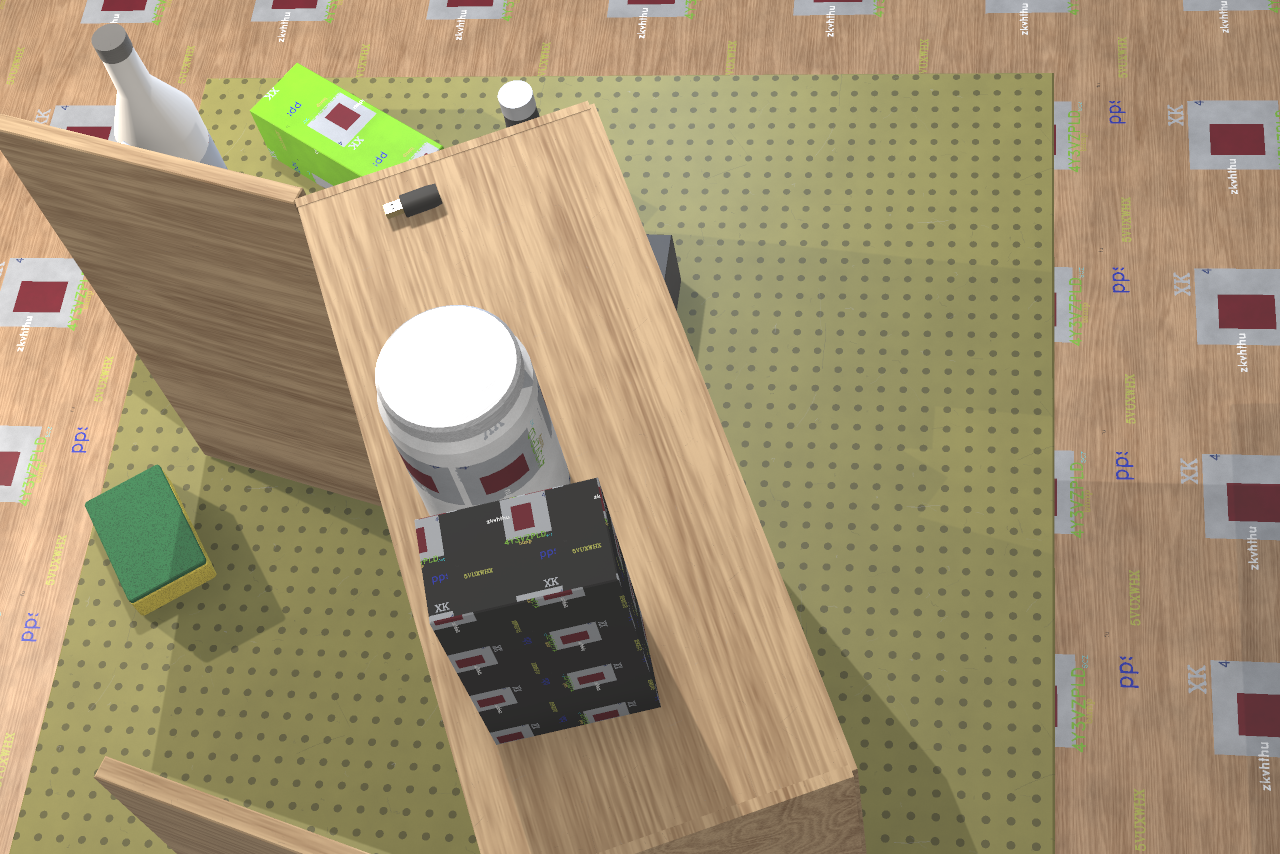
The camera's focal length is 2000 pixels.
distance from camera to the jar ... 106 cm
the sponge at (150,540) breadth ... 8 cm
camera range to the box at (332,130) ... 190 cm
